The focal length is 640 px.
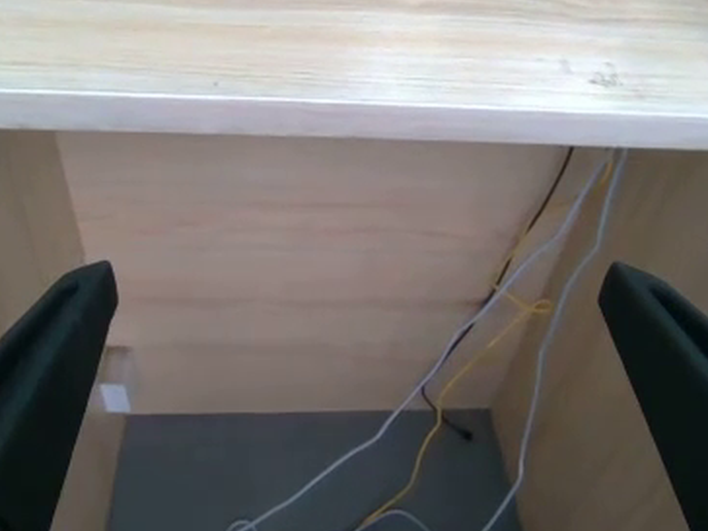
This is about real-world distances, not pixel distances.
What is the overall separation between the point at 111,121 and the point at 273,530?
0.91 meters

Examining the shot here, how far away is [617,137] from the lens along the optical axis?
0.33 m

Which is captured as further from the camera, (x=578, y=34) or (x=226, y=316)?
(x=226, y=316)

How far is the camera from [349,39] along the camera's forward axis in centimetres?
34.0

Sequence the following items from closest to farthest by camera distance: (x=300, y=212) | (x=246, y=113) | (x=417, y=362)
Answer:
1. (x=246, y=113)
2. (x=300, y=212)
3. (x=417, y=362)

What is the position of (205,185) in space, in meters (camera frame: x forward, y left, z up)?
(0.841, 0.200, 0.103)

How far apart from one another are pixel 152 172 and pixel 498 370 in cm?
71.4

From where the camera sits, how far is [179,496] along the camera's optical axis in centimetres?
106.1

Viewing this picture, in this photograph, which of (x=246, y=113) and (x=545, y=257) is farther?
(x=545, y=257)

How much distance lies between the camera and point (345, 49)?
0.33 m

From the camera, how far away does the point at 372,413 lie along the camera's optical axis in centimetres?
121.6

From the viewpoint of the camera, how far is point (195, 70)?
307 mm

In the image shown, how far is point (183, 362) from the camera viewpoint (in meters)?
1.08

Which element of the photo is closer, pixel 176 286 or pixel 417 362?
pixel 176 286

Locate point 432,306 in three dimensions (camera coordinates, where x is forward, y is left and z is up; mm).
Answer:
(1058, -124, -70)

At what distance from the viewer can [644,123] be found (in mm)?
325

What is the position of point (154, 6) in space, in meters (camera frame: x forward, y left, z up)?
(0.348, 0.109, 0.139)

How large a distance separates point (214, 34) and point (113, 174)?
1.747 ft

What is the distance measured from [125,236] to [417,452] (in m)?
0.66

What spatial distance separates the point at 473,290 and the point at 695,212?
37.8 cm

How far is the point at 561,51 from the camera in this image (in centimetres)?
35.5

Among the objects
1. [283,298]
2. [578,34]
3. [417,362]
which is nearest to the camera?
[578,34]

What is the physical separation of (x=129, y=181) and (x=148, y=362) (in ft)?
1.25
